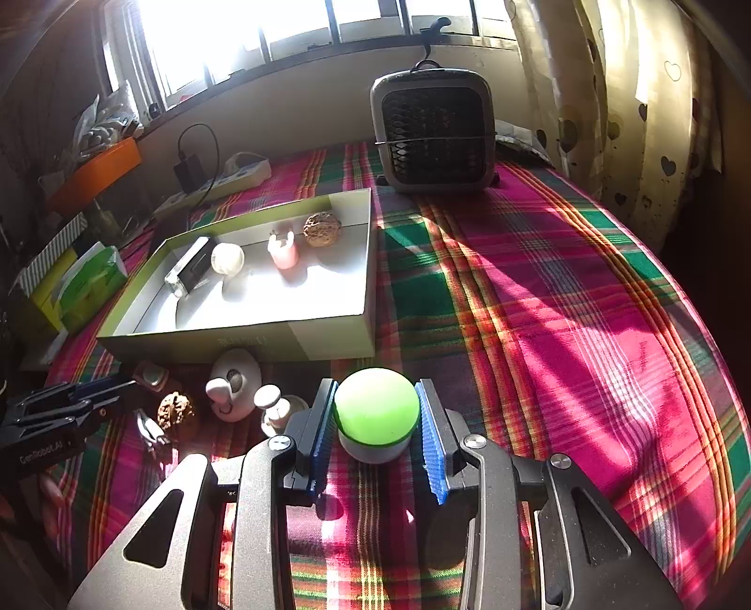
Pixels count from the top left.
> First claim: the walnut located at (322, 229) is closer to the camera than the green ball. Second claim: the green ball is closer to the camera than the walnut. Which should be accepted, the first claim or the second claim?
the second claim
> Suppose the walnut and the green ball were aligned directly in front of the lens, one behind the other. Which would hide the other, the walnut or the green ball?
the green ball
